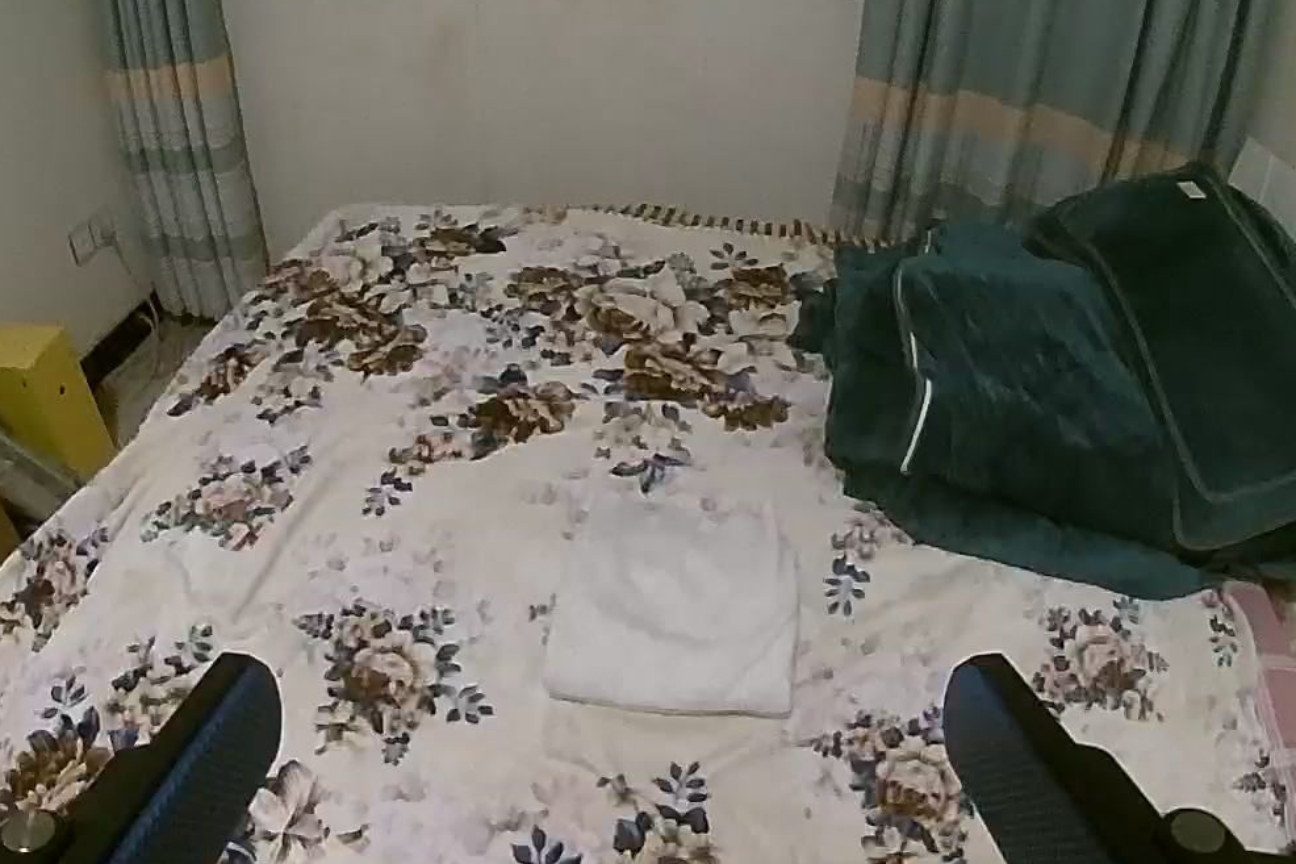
**Question:** I'm about to grab the folded white garment. How wide is it, in m? Roughly is fine.
**Answer:** approx. 0.26 metres

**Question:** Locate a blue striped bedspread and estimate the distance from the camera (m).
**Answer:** not found

